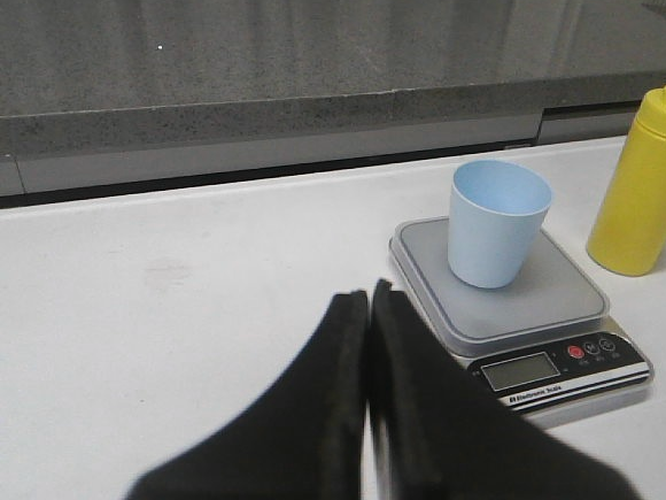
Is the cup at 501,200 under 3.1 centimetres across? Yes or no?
No.
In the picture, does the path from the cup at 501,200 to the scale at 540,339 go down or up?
Down.
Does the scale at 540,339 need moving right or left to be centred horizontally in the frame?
Left.
